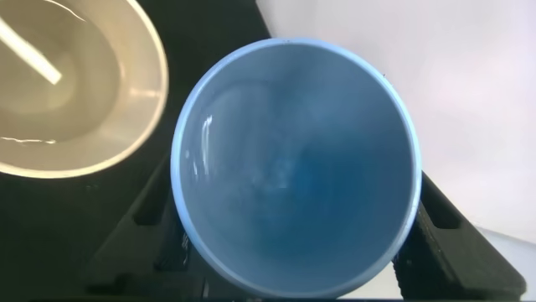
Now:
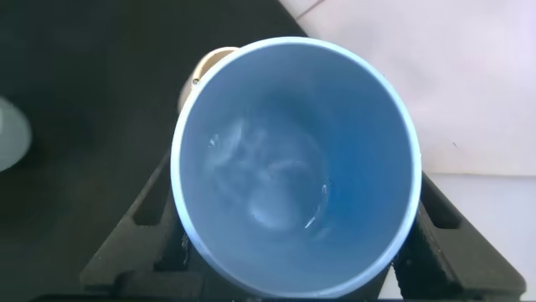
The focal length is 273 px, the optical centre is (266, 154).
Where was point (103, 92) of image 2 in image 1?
out of view
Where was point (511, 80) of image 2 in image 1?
[466, 121]
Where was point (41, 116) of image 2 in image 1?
out of view
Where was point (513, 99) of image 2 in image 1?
[459, 141]
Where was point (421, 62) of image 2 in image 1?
[384, 71]
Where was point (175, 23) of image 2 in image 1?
out of view
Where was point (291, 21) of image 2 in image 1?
out of view
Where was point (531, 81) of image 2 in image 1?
[483, 128]
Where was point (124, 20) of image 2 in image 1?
out of view
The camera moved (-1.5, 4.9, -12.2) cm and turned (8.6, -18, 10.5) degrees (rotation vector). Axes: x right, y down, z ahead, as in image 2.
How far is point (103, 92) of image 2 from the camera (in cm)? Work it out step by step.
In image 1: out of view, so can't triangulate
Depth by eye ≈ 27.4 cm
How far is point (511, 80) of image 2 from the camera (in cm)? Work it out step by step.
In image 1: (466, 121)
Lens distortion: small
Corrected for the turn = (466, 121) rotated by (-8.6, 18, -10.5) degrees = (626, 100)
Parallax in x = 626 − 511 = 115 px
Pixels from centre = 626 − 266 = 360 px
Depth = (focal length × move right − pixels from centre × move ahead) / parallax = (273 × (-1.5) − 360 × (-12.2)) / 115 = (-409.5 − (-4392)) / 115 = 3982.5 / 115 = 34.6 cm
